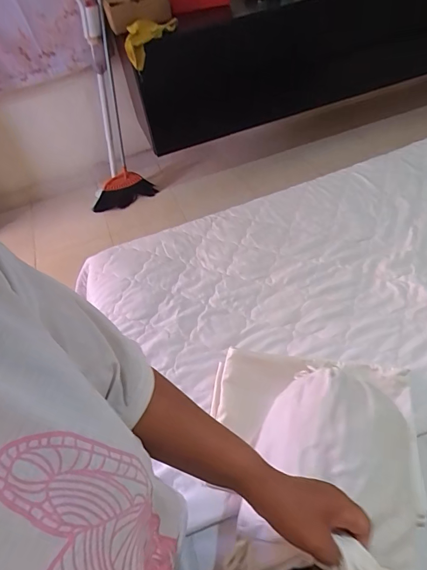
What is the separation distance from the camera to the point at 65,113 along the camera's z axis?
1.82 m

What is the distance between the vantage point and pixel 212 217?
3.758 feet

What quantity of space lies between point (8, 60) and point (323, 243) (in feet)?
5.06

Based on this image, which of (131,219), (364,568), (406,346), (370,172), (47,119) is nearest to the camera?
(364,568)

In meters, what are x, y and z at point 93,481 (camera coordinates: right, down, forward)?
(-0.065, 0.106, 0.210)

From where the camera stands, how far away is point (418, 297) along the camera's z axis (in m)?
0.88

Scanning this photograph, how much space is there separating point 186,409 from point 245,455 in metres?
0.07

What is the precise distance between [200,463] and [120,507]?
0.19 metres

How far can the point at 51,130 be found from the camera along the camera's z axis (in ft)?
6.10

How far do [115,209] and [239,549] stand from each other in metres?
1.87

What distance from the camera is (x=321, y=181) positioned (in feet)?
4.16

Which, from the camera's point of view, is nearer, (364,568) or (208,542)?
(364,568)

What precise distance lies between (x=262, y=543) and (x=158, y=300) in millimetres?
602

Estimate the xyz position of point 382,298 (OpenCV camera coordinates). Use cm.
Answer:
(40.2, 3.3, 92.0)

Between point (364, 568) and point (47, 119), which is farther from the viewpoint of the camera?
point (47, 119)

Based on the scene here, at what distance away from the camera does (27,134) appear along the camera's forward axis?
183.3 centimetres

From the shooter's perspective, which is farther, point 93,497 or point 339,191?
point 339,191

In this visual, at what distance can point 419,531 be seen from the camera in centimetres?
62.7

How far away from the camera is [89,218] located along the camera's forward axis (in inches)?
82.83

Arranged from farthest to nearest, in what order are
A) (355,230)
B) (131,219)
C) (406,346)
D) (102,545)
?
(131,219) > (355,230) > (406,346) > (102,545)

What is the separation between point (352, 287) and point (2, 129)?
1.73 meters

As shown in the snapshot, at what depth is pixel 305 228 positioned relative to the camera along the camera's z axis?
1088mm

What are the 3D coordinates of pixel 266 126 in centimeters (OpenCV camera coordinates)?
(29.0, -87.2, 213.3)
